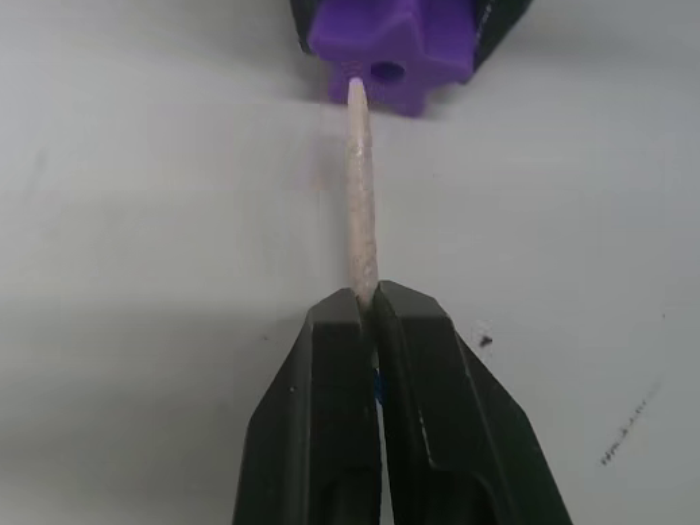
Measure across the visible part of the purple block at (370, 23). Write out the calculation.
True size ≈ 3.3 cm
Edges: (313, 23), (474, 23)
Apparent size = 474 − 313 = 161 px
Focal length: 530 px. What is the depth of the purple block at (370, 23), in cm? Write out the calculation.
Distance = focal length × true size / apparent size = 530 × 3.3 / 161 = 10.9 cm
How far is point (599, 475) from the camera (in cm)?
10.5
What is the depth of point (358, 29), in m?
0.108
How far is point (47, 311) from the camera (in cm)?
10.8
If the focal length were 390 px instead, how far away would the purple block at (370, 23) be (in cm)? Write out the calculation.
Distance = focal length × true size / apparent size = 390 × 3.3 / 161 = 8.0 cm
